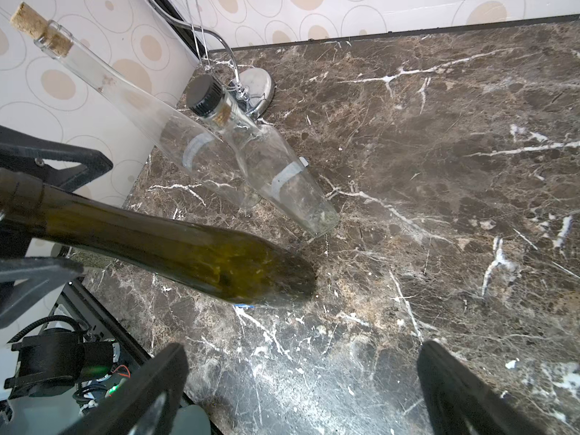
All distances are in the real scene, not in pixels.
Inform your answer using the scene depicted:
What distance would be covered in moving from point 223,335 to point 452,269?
36.2 cm

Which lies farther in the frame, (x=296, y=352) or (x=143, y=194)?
(x=143, y=194)

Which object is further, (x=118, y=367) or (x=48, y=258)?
(x=118, y=367)

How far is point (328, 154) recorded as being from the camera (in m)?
0.441

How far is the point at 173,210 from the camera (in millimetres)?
588

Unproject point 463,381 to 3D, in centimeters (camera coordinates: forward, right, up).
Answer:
(7.0, 5.2, -4.5)

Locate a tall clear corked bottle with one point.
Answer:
(125, 94)

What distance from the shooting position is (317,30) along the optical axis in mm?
571

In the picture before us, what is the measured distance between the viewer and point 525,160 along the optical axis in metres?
0.300

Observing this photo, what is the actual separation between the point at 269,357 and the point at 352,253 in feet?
0.638

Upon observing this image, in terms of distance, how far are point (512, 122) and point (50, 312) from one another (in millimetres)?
1060

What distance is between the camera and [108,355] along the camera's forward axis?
0.493 meters

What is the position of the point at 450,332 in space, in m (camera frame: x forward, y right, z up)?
(0.281, 0.192, -0.128)

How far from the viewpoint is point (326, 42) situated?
21.34 inches

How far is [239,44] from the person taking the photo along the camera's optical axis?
715mm

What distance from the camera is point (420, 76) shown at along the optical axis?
0.407 m

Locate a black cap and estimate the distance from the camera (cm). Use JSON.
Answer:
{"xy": [205, 95], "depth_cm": 17.7}

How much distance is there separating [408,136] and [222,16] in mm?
603

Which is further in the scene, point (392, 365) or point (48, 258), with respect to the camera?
point (392, 365)
